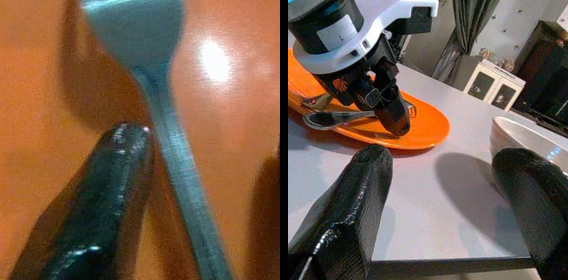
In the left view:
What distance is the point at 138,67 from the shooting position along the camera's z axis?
4.10 inches

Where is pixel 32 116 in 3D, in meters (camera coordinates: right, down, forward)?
(-0.029, -0.007, 0.107)

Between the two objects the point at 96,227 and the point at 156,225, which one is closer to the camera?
the point at 96,227

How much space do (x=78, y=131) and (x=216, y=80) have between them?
0.042 m

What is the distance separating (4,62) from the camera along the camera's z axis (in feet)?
0.365

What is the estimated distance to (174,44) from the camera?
104 millimetres

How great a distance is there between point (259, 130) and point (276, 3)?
0.043 meters

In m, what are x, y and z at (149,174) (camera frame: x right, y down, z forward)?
(0.003, 0.009, 0.094)

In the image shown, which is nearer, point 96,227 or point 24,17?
point 96,227

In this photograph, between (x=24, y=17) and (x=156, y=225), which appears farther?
(x=24, y=17)

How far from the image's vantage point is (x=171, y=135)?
96 mm

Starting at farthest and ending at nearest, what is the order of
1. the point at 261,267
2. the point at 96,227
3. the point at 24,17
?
1. the point at 24,17
2. the point at 261,267
3. the point at 96,227

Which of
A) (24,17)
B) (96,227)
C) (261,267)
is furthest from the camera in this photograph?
(24,17)

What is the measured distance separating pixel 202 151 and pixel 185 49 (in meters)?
0.031

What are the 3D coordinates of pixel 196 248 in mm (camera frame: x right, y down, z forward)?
(13, 24, 83)

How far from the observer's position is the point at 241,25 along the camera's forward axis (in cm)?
11.2

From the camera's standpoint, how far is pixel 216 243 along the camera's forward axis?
83 mm

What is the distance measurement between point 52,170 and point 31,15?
5.0 cm

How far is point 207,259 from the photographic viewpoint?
8.3cm

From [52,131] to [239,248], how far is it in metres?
0.059

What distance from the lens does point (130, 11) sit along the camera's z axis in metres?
0.103

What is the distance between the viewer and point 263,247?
95 millimetres
